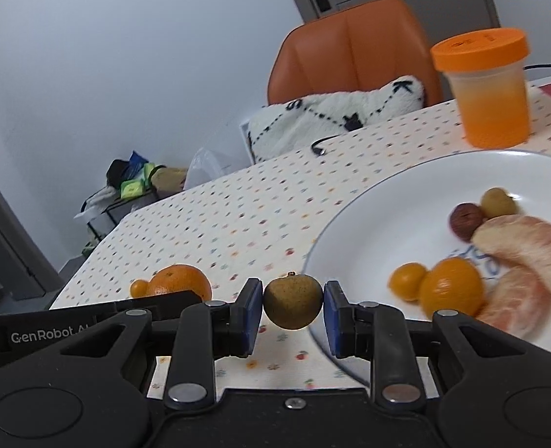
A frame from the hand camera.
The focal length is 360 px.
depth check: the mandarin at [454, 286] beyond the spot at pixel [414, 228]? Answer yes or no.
No
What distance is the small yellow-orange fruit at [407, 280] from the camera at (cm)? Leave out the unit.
21.0
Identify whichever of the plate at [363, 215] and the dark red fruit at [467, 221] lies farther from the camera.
plate
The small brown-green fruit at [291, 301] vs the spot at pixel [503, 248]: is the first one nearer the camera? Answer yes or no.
Yes
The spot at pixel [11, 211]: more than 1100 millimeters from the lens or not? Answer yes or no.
Yes
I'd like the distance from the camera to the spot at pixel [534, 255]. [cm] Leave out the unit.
16.5
